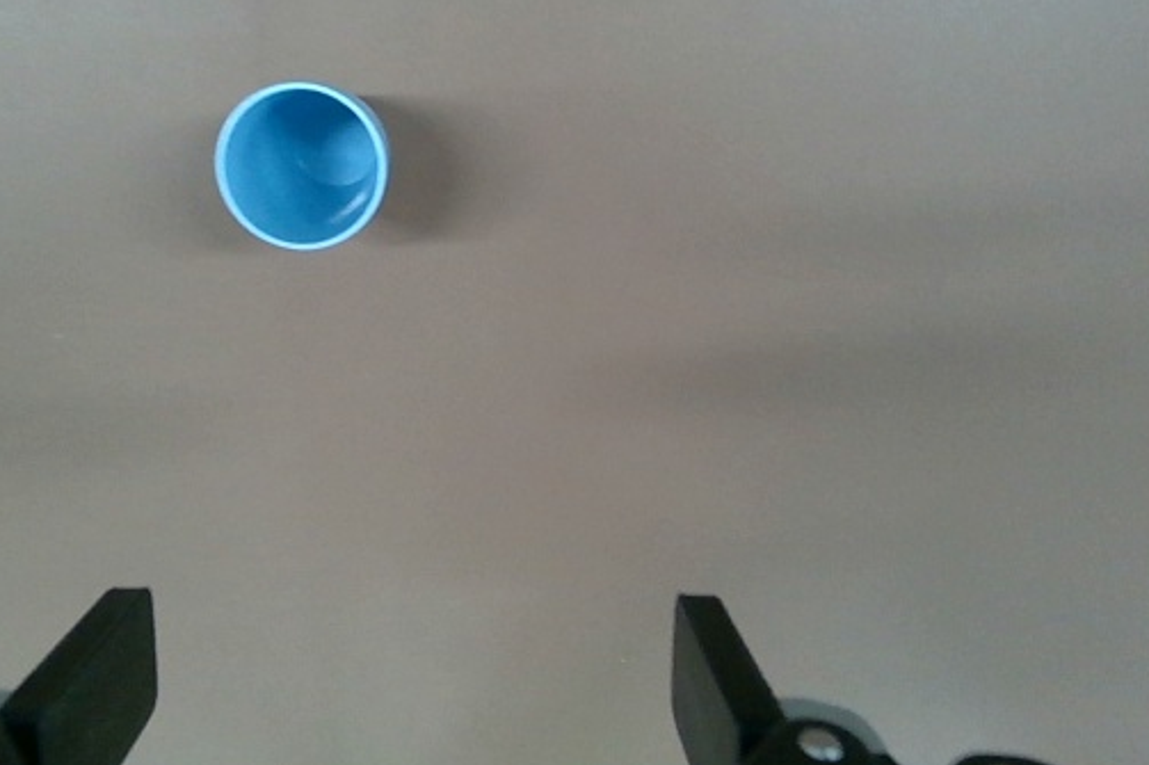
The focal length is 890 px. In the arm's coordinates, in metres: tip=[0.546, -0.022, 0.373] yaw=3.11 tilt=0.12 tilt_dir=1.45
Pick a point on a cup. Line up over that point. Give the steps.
Cup: at (300, 165)
Where the gripper would land: (462, 243)
Error right in the image ≈ -0.092 m
Error up in the image ≈ 0.048 m
Image right, in the arm's axes = (cos(yaw), sin(yaw)) = (cos(3.11), sin(3.11)) = (-1.000, 0.032)
Image up, in the arm's axes = (-sin(yaw), cos(yaw)) = (-0.032, -1.000)
Move = error right × image right + error up × image up = -0.092 × (-1.000, 0.032) + 0.048 × (-0.032, -1.000) = (0.090, -0.051) m
New position = tip + move = (0.546, -0.022) + (0.090, -0.051) = (0.636, -0.073) m
Length of the move = √(0.090² + (-0.051)²) = 0.103 m
Lined up to begin with (within 0.02 m)? 0.103 ≥ 0.02, so no
